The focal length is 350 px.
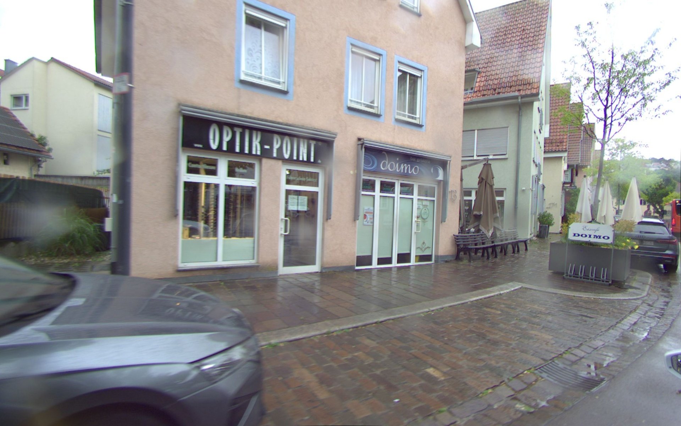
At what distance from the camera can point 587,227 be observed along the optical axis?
26.3 feet

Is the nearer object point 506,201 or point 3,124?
point 506,201

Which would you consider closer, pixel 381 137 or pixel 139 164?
pixel 139 164

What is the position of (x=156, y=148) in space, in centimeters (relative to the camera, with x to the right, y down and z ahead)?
(-311, -108, 583)

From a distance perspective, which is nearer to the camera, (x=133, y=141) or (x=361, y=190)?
(x=133, y=141)

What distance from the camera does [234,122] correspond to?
6491mm

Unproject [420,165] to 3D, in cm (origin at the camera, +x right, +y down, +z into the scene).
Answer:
(210, -130, 949)

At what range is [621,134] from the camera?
20841 millimetres

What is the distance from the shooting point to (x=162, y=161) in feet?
19.3

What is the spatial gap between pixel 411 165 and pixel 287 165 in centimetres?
362

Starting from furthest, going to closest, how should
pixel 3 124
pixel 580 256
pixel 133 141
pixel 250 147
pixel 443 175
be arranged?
pixel 3 124 > pixel 443 175 > pixel 580 256 > pixel 250 147 > pixel 133 141

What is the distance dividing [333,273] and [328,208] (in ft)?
4.70

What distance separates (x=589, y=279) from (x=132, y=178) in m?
9.55

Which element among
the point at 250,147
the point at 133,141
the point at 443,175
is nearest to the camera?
the point at 133,141

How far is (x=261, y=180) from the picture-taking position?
6.88 meters

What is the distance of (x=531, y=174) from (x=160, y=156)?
16002 millimetres

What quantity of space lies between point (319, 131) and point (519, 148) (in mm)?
12298

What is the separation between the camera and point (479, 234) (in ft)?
37.1

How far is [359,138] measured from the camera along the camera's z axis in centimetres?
800

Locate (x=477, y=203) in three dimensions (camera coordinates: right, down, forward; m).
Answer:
(4.51, -0.38, 11.73)

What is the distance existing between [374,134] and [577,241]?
5.46m

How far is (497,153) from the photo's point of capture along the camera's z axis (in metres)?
16.7

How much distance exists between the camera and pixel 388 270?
9.02m
